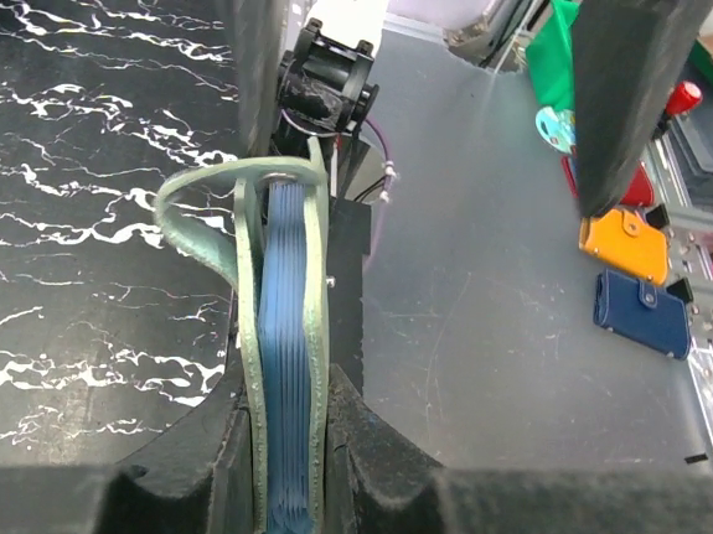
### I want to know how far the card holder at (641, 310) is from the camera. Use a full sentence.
The card holder at (641, 310) appears at a camera distance of 59.2 centimetres.

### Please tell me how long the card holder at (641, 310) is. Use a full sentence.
The length of the card holder at (641, 310) is about 11.2 centimetres.

